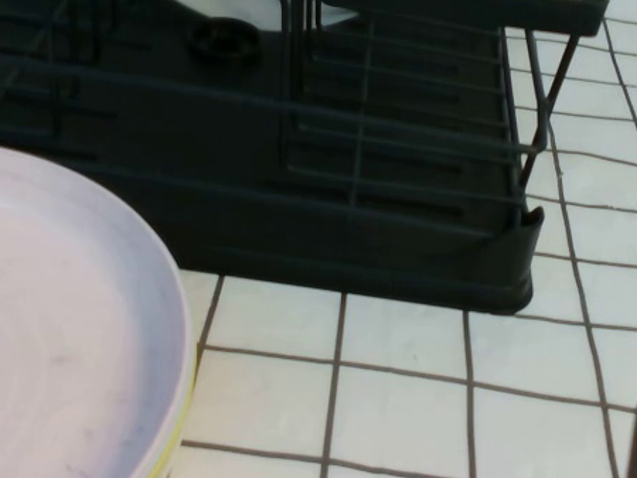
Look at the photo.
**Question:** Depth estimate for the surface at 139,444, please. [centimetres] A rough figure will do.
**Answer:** Looks like 26 centimetres.

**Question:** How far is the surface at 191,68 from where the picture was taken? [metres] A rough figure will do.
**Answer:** 0.44 metres from the camera.

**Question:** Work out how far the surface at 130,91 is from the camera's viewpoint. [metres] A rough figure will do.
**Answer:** 0.42 metres.

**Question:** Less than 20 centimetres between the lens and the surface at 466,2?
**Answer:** No

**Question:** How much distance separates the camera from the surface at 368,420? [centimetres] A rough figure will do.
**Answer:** Approximately 31 centimetres.

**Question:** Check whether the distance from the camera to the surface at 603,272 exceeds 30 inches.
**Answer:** No

